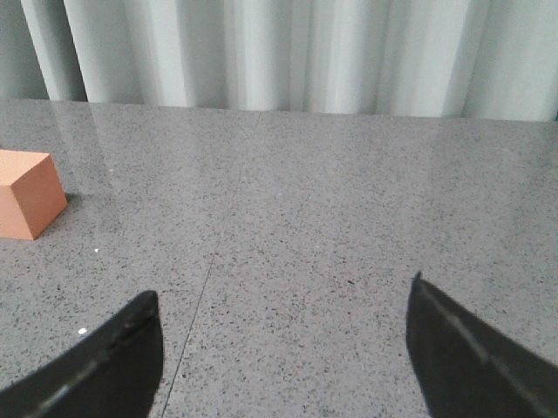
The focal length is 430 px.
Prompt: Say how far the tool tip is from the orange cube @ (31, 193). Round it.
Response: About 37 centimeters from the orange cube @ (31, 193).

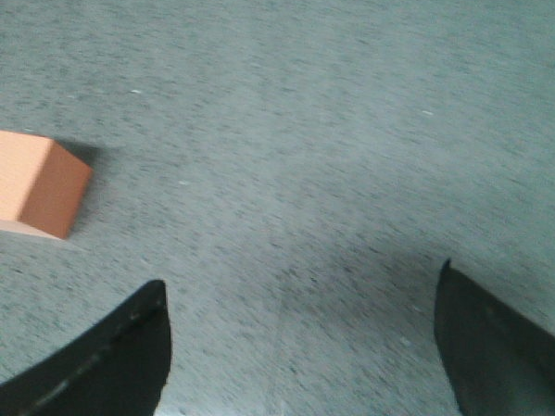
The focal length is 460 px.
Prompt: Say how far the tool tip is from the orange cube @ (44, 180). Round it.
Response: About 26 centimeters from the orange cube @ (44, 180).

